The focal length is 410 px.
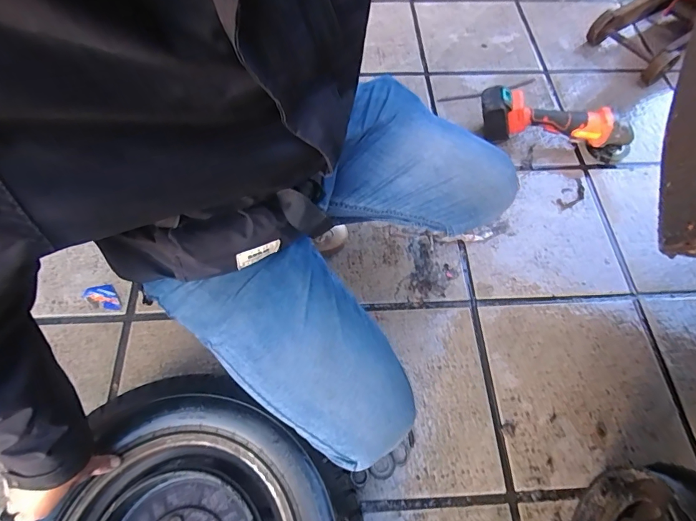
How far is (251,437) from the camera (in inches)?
23.00

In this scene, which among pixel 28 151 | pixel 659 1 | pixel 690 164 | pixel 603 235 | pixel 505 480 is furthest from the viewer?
pixel 659 1

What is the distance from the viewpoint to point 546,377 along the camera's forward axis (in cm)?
73.4

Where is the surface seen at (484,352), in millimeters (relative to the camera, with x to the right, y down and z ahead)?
(253, 171, 752)

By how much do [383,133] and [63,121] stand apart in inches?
17.03

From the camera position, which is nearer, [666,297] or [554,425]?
[554,425]

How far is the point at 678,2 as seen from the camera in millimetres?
1139

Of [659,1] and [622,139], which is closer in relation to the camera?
[622,139]

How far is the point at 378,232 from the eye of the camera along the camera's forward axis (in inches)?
33.78

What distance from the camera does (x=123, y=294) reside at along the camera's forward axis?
0.785 m

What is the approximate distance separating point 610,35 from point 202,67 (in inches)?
52.38

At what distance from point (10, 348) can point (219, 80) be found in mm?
345

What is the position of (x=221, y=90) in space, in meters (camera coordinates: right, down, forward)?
(-0.074, -0.100, 0.238)

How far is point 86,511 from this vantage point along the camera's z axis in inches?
21.99

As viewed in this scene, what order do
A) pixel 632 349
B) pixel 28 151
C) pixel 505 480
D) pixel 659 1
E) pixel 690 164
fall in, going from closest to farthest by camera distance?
pixel 28 151 < pixel 690 164 < pixel 505 480 < pixel 632 349 < pixel 659 1

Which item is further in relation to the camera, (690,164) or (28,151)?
(690,164)

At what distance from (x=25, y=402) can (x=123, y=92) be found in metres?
0.355

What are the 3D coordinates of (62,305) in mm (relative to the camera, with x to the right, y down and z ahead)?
(-542, 86, 768)

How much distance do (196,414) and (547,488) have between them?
22.12 inches

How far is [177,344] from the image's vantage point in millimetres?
743

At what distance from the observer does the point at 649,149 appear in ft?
3.247

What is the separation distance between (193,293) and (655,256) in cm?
90.8

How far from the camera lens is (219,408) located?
1.957 feet
